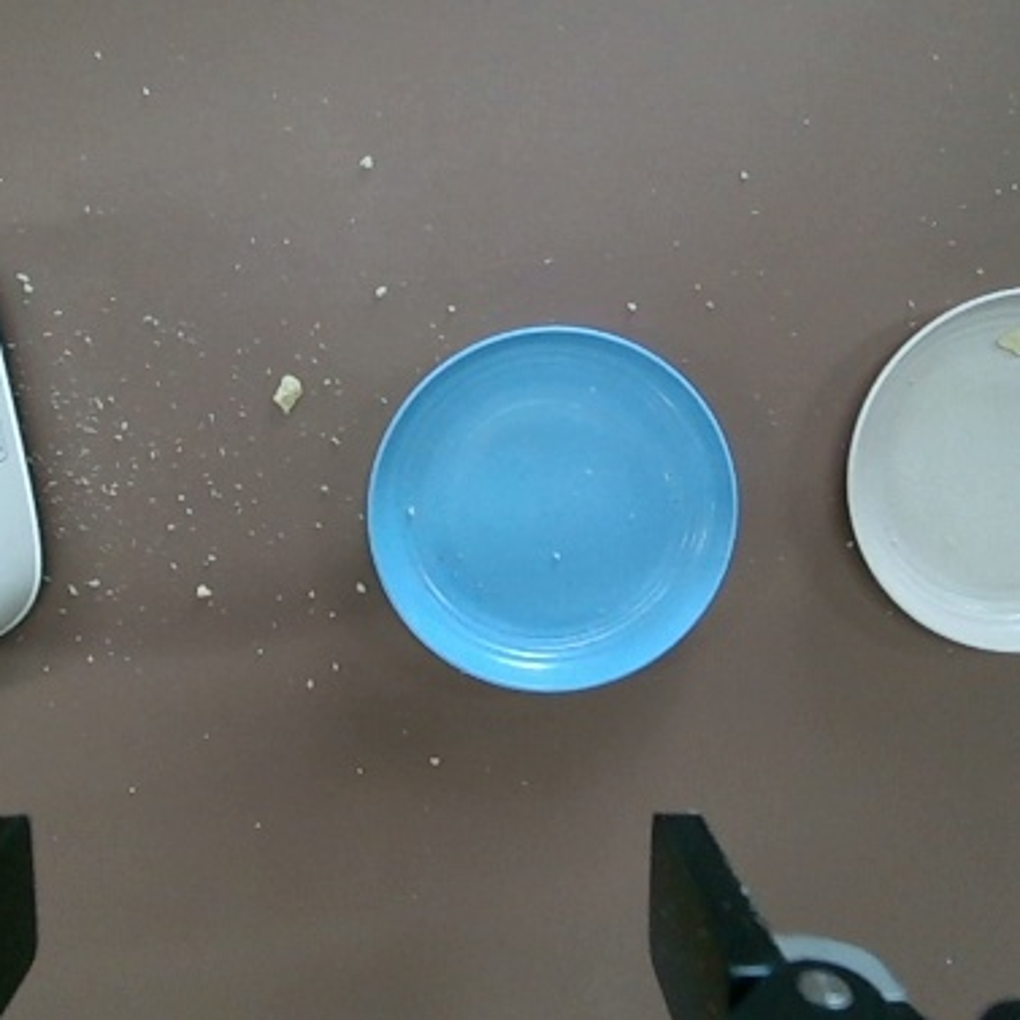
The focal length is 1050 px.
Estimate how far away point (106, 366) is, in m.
0.576
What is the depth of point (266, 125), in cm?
56.2
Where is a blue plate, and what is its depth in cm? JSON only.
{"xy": [550, 496], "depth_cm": 57.6}
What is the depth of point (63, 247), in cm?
56.9
